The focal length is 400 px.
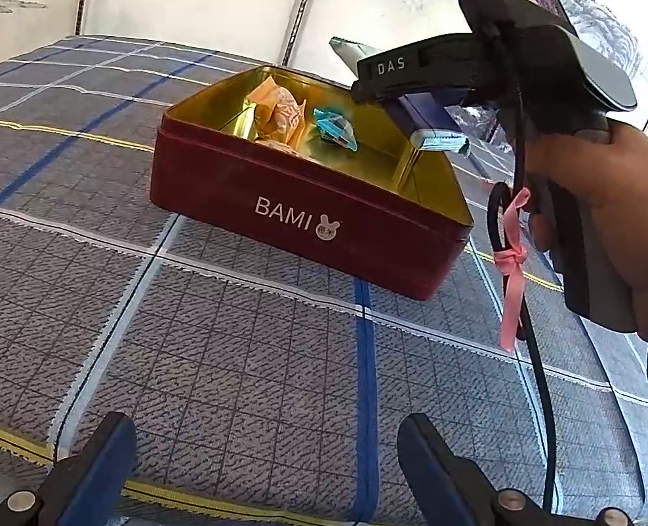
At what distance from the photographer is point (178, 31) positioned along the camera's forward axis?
74.4cm

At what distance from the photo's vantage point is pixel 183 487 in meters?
0.105

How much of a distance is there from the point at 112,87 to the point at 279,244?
298 millimetres

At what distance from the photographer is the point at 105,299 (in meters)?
0.148

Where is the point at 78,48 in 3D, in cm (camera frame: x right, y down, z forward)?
(-36.9, -36.0, 48.9)

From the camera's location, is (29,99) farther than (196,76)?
No

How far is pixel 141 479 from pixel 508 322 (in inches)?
5.92

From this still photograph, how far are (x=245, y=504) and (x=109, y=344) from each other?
7.6 cm

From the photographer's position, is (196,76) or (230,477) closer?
(230,477)

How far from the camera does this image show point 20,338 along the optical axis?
0.384 ft

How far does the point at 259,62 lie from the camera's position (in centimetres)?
64.2

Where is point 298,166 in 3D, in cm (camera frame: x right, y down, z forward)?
(-1.1, -4.6, 18.9)

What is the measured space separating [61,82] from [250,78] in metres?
0.212

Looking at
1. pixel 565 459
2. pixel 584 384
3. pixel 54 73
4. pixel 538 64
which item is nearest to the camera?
pixel 538 64

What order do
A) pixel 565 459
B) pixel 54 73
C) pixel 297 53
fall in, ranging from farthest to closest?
pixel 297 53
pixel 54 73
pixel 565 459

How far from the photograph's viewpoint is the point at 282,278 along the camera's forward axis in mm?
197

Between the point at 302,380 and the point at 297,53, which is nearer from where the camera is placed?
the point at 302,380

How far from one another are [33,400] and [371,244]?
0.551 feet

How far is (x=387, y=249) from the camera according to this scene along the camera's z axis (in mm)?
208

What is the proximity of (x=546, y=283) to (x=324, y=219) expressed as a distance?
0.763 ft

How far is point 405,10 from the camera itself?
730mm

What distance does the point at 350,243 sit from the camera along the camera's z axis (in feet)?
0.683

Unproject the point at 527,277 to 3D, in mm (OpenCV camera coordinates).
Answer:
(174, 8, 313)
